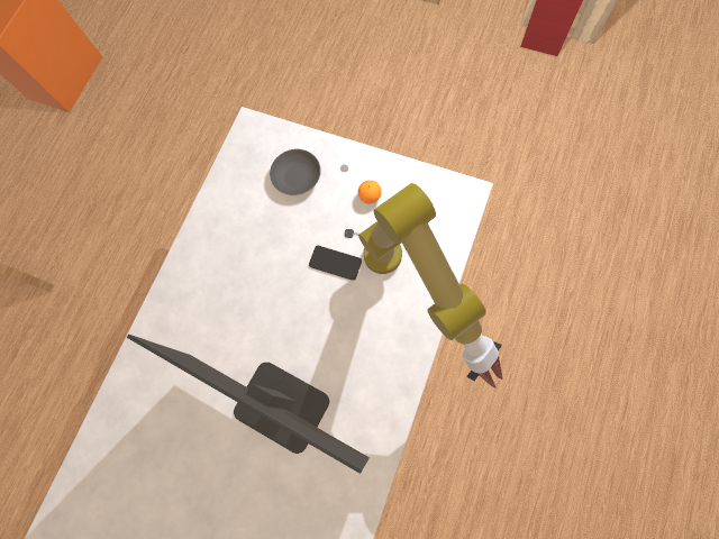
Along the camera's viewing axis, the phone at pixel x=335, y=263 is 1.45 m out.
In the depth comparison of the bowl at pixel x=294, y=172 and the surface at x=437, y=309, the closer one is the surface at x=437, y=309.
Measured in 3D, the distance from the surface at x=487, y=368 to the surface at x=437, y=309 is 0.21 m.
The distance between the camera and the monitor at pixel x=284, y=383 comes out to 1.36 m.
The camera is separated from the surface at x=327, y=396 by 1.34 m.
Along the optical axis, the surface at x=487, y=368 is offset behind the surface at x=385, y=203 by 0.17 m.
